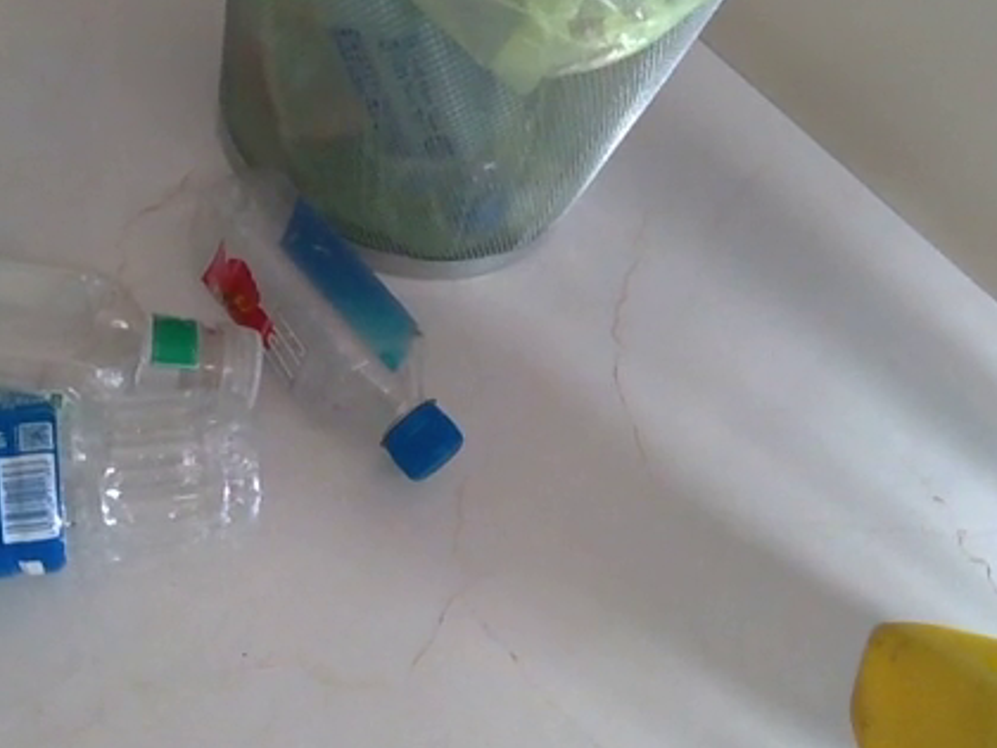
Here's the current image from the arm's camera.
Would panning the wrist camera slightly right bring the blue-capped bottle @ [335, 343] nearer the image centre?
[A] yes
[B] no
B
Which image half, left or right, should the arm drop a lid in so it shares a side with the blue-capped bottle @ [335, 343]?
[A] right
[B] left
B
